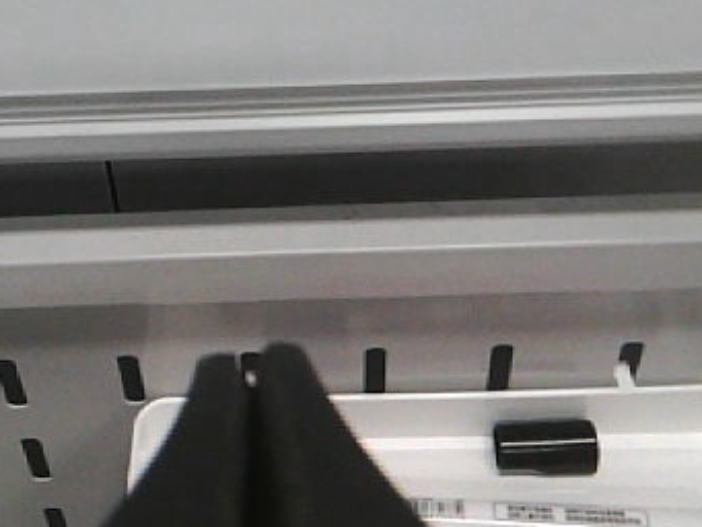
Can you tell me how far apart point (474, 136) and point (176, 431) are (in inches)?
7.00

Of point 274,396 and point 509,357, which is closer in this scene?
point 274,396

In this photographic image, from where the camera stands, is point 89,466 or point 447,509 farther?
point 89,466

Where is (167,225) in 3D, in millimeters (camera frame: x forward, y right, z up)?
(289, -53, 11)

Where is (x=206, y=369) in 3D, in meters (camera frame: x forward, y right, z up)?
(0.108, -0.015, -0.011)

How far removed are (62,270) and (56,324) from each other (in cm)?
3.0

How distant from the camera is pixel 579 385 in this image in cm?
34.4

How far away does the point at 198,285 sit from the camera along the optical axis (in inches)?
11.40

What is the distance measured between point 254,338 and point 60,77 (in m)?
0.110

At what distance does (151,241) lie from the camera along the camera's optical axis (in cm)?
28.5

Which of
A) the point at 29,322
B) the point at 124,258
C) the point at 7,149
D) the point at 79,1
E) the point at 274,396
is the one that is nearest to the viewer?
the point at 274,396

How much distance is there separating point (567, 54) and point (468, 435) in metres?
0.143

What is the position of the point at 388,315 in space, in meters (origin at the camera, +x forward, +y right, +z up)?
(0.313, 0.011, -0.016)

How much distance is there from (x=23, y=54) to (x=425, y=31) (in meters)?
0.098

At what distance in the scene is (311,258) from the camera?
0.285 m

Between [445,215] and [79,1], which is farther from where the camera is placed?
[445,215]

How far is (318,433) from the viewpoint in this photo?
0.308 ft

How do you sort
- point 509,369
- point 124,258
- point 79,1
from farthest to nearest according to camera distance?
point 509,369 → point 124,258 → point 79,1

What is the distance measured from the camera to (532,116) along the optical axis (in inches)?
10.09

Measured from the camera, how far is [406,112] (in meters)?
0.254

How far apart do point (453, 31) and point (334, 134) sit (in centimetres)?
3.9

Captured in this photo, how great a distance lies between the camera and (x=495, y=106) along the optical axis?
0.257 metres

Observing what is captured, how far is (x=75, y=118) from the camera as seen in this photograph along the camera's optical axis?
25.0 centimetres
